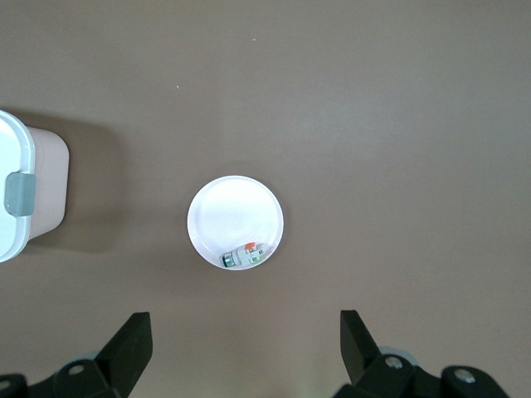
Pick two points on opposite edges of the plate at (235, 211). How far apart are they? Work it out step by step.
Real size ≈ 18.3 cm
Edges: (187, 223), (283, 223)
Size in the image = 283 − 187 = 96 px
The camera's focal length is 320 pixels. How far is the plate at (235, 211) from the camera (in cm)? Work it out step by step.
Depth = focal length × real size / size in the image = 320 × 18.3 / 96 = 61.0 cm
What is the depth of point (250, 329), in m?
0.661
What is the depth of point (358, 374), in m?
0.119
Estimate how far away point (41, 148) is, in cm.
50.9
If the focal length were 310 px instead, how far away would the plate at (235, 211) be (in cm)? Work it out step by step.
Depth = focal length × real size / size in the image = 310 × 18.3 / 96 = 59.1 cm
